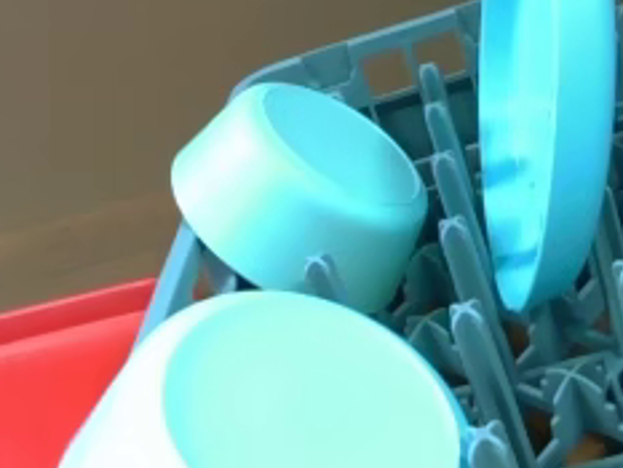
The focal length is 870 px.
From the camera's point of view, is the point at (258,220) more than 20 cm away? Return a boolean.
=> True
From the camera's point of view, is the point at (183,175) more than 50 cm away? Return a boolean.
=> False
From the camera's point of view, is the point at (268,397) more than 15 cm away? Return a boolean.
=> True
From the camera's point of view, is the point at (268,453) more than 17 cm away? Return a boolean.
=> True
